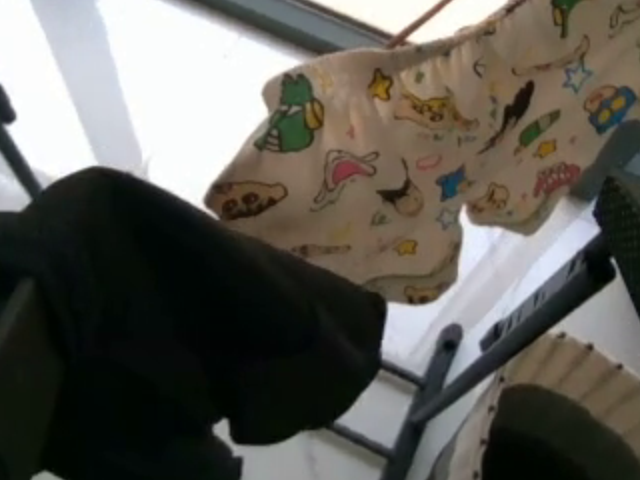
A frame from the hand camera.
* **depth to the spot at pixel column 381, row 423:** 1.24m
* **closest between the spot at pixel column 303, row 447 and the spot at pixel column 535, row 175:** The spot at pixel column 535, row 175
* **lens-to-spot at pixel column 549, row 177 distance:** 0.60m
